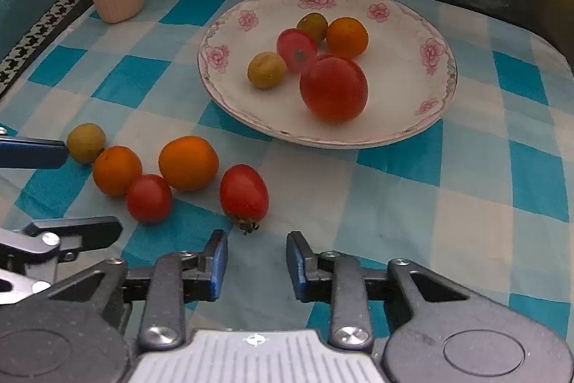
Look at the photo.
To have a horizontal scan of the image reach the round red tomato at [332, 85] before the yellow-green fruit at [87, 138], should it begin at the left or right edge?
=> right
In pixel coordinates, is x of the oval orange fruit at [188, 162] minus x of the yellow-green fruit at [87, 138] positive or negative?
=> positive
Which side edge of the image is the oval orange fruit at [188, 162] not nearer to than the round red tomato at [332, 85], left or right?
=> right
